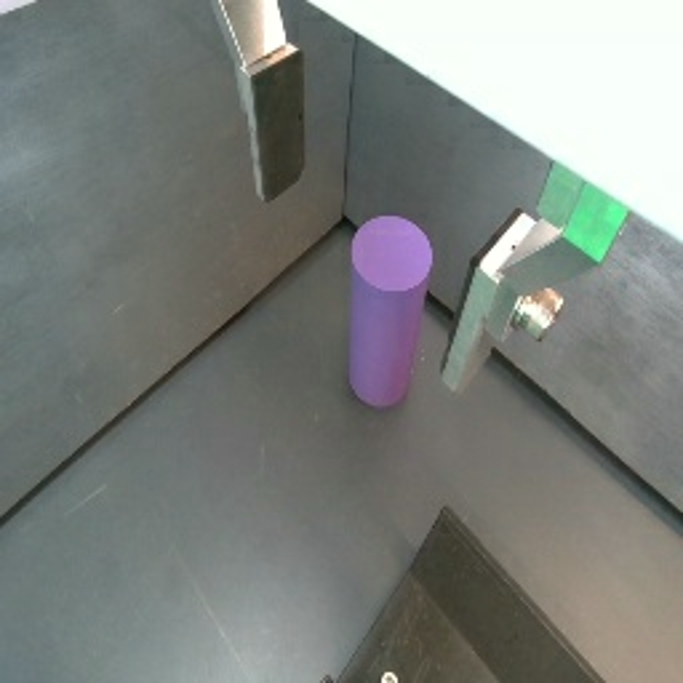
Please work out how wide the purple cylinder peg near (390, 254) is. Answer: 4.4 cm.
